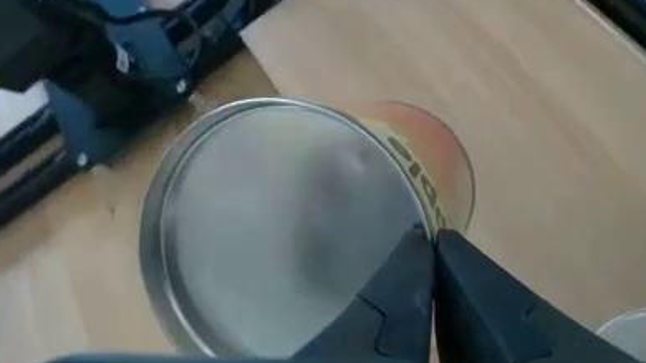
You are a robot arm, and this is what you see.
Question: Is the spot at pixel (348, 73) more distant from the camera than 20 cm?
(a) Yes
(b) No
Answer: (a) Yes

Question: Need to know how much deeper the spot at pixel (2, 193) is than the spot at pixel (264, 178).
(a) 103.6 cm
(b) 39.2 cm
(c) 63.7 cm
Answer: (b) 39.2 cm

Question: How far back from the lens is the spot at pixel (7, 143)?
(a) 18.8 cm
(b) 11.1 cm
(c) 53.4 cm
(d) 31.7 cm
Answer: (c) 53.4 cm

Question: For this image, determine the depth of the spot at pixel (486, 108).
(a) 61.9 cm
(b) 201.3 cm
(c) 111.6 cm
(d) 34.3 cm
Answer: (d) 34.3 cm

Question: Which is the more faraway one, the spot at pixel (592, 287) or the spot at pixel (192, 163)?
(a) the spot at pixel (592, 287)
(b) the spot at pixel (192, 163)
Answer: (a) the spot at pixel (592, 287)

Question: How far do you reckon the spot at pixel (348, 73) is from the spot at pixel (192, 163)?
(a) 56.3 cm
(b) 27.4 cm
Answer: (b) 27.4 cm

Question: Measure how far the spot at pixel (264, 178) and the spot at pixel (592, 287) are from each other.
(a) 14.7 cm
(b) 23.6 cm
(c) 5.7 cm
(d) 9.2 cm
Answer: (b) 23.6 cm

